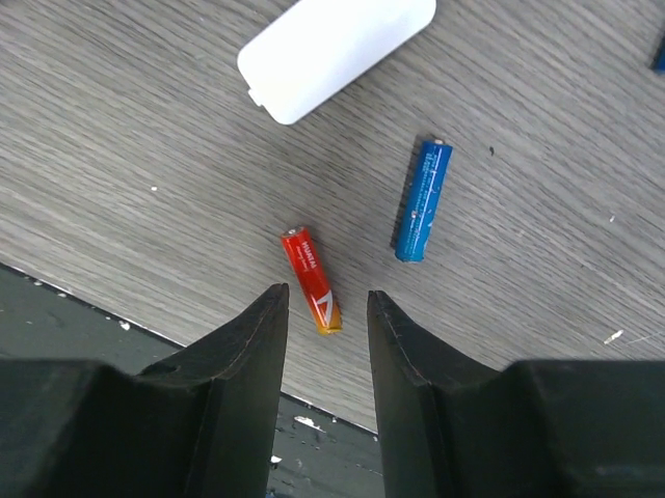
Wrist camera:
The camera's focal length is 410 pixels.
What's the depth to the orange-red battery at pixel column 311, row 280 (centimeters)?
14.9 cm.
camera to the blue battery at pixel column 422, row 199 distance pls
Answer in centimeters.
13.8 cm.
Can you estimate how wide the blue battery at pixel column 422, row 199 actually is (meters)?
0.011 m.
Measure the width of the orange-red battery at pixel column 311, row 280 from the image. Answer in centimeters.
1.0 cm.
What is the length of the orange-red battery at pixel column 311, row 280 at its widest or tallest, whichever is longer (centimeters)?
4.3 cm.
